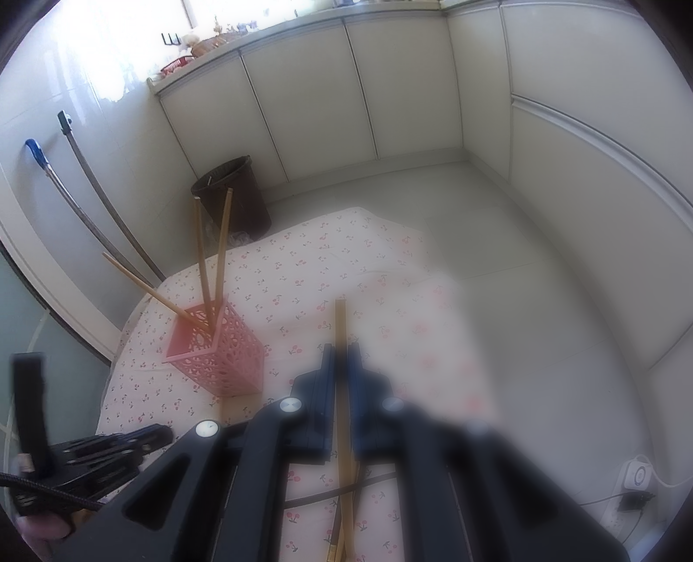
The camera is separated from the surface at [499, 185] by 35.7 in.
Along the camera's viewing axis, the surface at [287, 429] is 2.6 in out.
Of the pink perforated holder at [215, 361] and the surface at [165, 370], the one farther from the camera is the surface at [165, 370].
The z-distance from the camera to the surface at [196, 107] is 31.5 in.
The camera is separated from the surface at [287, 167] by 42.2 in.
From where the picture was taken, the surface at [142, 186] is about 27.1 in away.
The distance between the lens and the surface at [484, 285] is 24.7 in.
